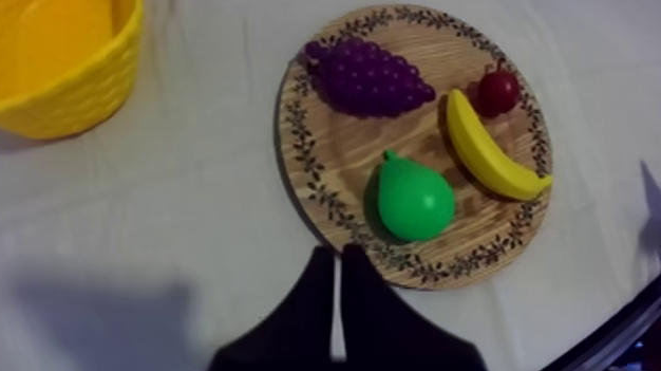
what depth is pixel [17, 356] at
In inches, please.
11.5 inches

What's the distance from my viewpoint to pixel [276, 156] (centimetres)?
40.8 centimetres

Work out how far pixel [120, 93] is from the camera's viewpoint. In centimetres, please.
35.2 centimetres

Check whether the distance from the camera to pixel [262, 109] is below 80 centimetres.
yes

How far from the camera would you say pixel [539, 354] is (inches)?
15.8 inches

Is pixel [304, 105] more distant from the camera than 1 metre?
no

